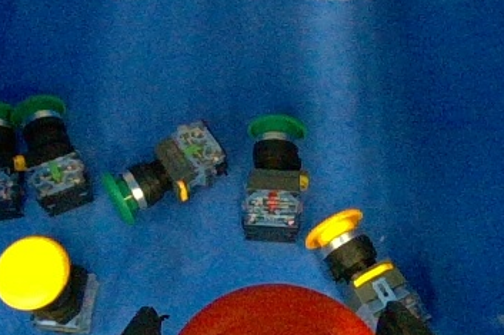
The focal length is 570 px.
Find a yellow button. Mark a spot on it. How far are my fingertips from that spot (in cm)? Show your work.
Where the fingertips would meet: pixel (261, 314), depth ≈ 10.2 cm
Yellow button: pixel (33, 267), depth ≈ 28.9 cm
Ahead = object depth - fingertip depth = 28.9 - 10.2 = 18.7 cm
Right of the fingertips ≈ -9.9 cm
Down from the fingertips ≈ 1.5 cm
Straight-line distance = √(ahead² + right² + down²) = √(18.7² + (-9.9)² + 1.5²) = 21.2 cm
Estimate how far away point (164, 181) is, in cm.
36.5
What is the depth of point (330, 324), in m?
0.088
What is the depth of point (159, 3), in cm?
46.8
